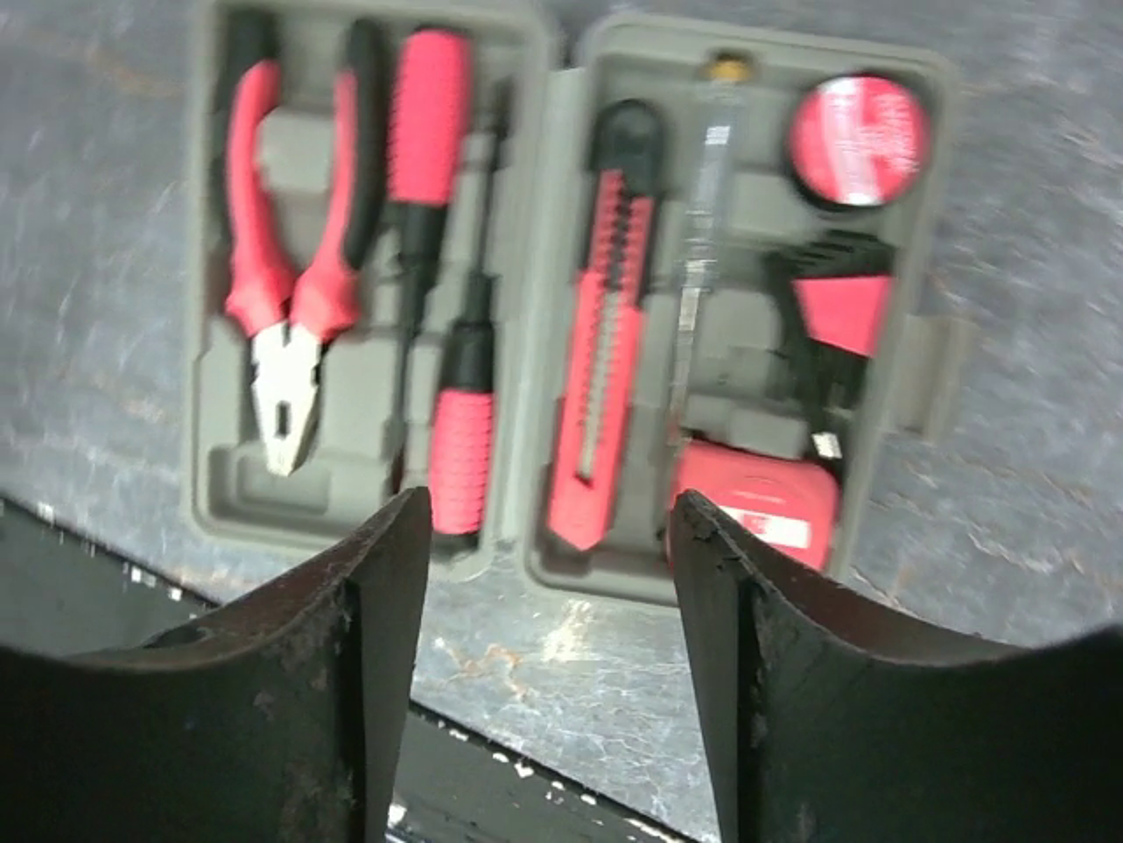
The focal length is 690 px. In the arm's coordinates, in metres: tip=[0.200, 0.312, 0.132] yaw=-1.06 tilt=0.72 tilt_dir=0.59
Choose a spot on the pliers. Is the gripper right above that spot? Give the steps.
Pliers: pixel (290, 315)
Where the gripper would land: (570, 425)
Offset right in the image ≈ -0.102 m
Offset up in the image ≈ 0.040 m
Image right, in the arm's axes = (cos(yaw), sin(yaw)) = (cos(-1.06), sin(-1.06)) = (0.489, -0.872)
Image up, in the arm's axes = (-sin(yaw), cos(yaw)) = (0.872, 0.489)
Move = offset right × image right + offset up × image up = -0.102 × (0.489, -0.872) + 0.040 × (0.872, 0.489) = (-0.015, 0.109) m
Goal = tip + move = (0.200, 0.312) + (-0.015, 0.109) = (0.185, 0.421) m
Distance to move = √((-0.015)² + 0.109²) = 0.110 m
Lined up (within 0.02 m)? 0.110 ≥ 0.02, so no
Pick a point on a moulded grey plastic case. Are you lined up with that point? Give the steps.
Moulded grey plastic case: pixel (644, 57)
Where the gripper would land: (570, 425)
Offset right in the image ≈ 0.025 m
Offset up in the image ≈ 0.125 m
Image right, in the arm's axes = (cos(yaw), sin(yaw)) = (cos(-1.06), sin(-1.06)) = (0.489, -0.872)
Image up, in the arm's axes = (-sin(yaw), cos(yaw)) = (0.872, 0.489)
Move = offset right × image right + offset up × image up = 0.025 × (0.489, -0.872) + 0.125 × (0.872, 0.489) = (0.121, 0.039) m
Goal = tip + move = (0.200, 0.312) + (0.121, 0.039) = (0.321, 0.351) m
Distance to move = √(0.121² + 0.039²) = 0.127 m
Lined up (within 0.02 m)? 0.127 ≥ 0.02, so no
